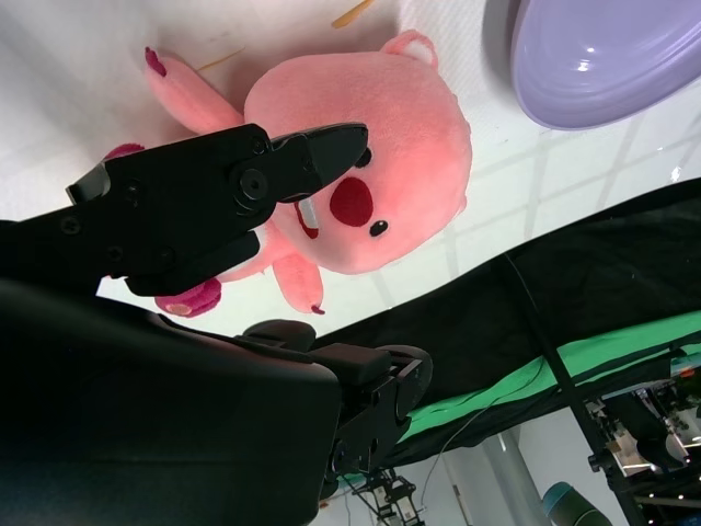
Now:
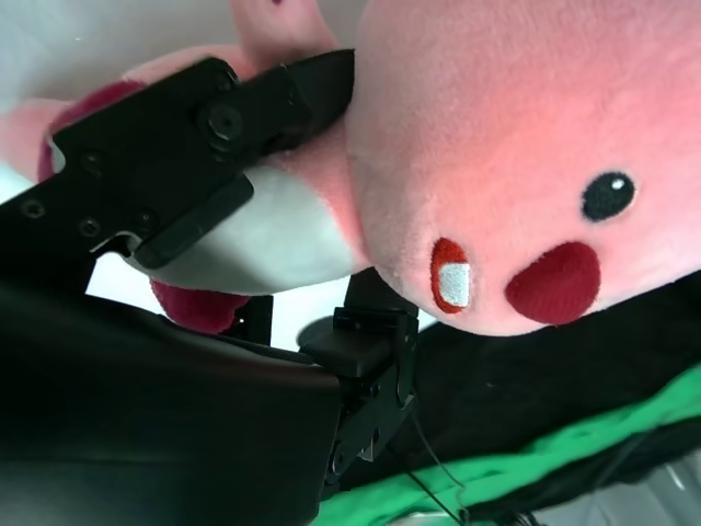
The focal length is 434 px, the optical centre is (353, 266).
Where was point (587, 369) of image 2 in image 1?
[448, 363]
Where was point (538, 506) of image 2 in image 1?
[399, 463]
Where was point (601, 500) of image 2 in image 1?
[448, 458]
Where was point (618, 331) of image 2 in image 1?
[474, 337]
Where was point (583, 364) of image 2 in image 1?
[446, 359]
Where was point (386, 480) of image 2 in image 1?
hidden
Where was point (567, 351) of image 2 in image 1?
[437, 348]
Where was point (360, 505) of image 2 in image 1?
hidden
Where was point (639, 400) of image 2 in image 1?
[479, 388]
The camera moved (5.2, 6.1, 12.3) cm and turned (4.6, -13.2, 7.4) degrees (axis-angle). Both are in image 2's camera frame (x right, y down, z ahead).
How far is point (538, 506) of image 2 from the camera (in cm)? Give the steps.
Match in image 1: (399, 463)
Lens distortion: small
Corrected for the turn = (399, 463) rotated by (-4.6, 13.2, -7.4) degrees = (540, 505)
Parallax in x = 540 − 538 = 2 px, too small to triangulate
Estimated depth ≈ 87.8 cm
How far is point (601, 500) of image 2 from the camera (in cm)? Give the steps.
Match in image 1: (448, 458)
Lens distortion: small
Corrected for the turn = (448, 458) rotated by (-4.6, 13.2, -7.4) degrees = (598, 499)
Parallax in x = 598 − 601 = -3 px, too small to triangulate
Estimated depth ≈ 130.6 cm
